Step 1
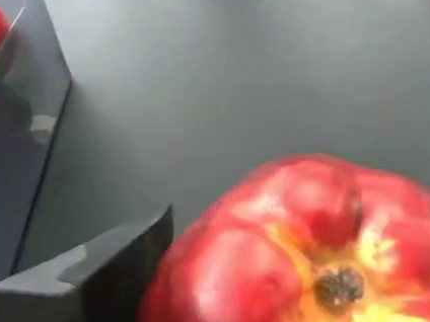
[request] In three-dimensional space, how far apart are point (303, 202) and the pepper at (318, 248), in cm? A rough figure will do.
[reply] Straight-line distance, point (303, 202) to the pepper at (318, 248): 1 centimetre.
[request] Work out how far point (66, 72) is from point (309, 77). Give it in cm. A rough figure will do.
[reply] The straight-line distance between point (66, 72) and point (309, 77) is 16 centimetres.
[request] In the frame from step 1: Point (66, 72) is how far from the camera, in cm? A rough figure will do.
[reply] Along the camera's viewing axis, point (66, 72) is 22 centimetres out.
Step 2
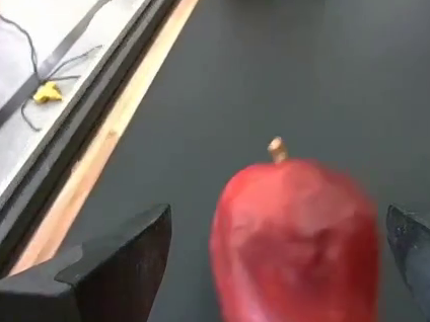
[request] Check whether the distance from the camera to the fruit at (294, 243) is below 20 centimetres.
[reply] yes
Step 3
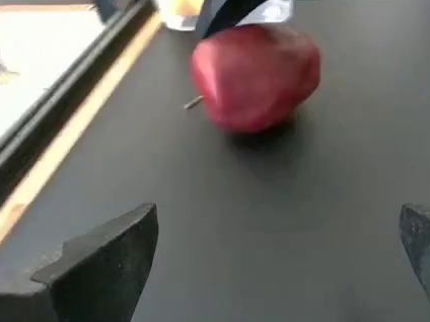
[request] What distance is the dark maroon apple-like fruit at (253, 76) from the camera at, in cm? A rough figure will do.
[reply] The distance from the camera to the dark maroon apple-like fruit at (253, 76) is 18 centimetres.
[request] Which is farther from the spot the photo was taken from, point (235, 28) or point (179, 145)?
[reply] Of point (235, 28) and point (179, 145), the one with the larger depth is point (179, 145).
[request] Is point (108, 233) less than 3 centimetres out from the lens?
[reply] no
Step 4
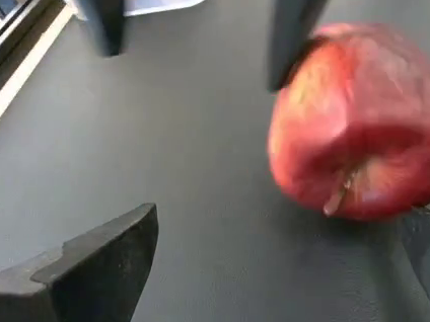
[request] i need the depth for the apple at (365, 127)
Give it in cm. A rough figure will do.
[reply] The apple at (365, 127) is at a depth of 8 centimetres.
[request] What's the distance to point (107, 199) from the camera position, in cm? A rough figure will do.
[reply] Point (107, 199) sits 17 centimetres from the camera.
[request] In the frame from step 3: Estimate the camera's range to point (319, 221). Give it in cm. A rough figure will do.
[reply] The distance between the lens and point (319, 221) is 16 centimetres.
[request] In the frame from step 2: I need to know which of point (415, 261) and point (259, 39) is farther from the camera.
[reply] Of the pair point (415, 261) and point (259, 39), the one farther out is point (259, 39).
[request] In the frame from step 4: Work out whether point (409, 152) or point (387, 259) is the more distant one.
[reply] Of the pair point (409, 152) and point (387, 259), the one farther out is point (387, 259).
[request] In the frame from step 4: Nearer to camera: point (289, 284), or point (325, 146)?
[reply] Of point (289, 284) and point (325, 146), the shallower in depth is point (325, 146).
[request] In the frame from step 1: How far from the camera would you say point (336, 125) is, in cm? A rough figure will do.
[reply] Point (336, 125) sits 19 centimetres from the camera.
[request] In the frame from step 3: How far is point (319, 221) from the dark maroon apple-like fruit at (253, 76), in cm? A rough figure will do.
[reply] Measured point to point, point (319, 221) and the dark maroon apple-like fruit at (253, 76) are 8 centimetres apart.
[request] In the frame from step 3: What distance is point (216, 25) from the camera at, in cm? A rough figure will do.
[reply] The photo places point (216, 25) at a depth of 19 centimetres.
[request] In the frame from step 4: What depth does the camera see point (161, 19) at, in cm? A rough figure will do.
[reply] Along the camera's viewing axis, point (161, 19) is 27 centimetres out.
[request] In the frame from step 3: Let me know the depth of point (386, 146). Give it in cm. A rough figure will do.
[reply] Point (386, 146) sits 18 centimetres from the camera.
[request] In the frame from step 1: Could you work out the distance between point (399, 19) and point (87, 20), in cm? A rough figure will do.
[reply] Point (399, 19) and point (87, 20) sit about 27 centimetres from each other.
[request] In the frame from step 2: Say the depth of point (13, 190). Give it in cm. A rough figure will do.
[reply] The estimated depth of point (13, 190) from the camera is 20 centimetres.
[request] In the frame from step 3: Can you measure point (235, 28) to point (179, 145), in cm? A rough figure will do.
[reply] The direct distance between point (235, 28) and point (179, 145) works out to 8 centimetres.
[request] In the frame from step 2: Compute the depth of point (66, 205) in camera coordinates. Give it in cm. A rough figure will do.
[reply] The camera sees point (66, 205) at a depth of 21 centimetres.
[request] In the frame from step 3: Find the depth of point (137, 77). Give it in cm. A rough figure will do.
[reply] The range from the camera to point (137, 77) is 28 centimetres.
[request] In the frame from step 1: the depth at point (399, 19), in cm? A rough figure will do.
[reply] As far as I can tell, point (399, 19) is 26 centimetres from the camera.
